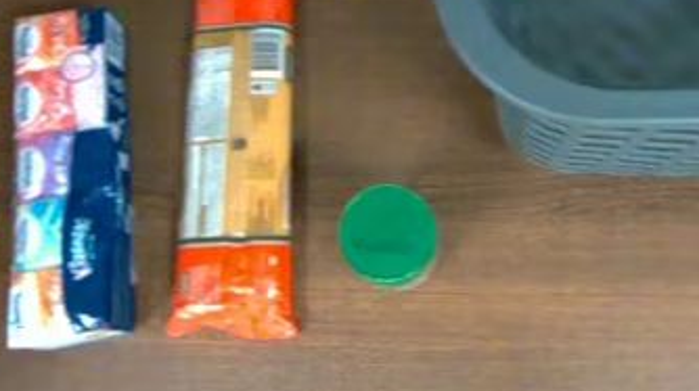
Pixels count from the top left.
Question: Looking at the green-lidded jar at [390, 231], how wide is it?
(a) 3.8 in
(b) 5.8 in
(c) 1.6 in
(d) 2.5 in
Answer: d

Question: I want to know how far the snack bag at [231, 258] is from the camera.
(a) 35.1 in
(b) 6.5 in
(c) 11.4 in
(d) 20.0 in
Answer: d

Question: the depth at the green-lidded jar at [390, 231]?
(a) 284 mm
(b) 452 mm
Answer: b

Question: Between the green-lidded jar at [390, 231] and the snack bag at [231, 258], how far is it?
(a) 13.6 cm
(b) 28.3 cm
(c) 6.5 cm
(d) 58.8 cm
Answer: a

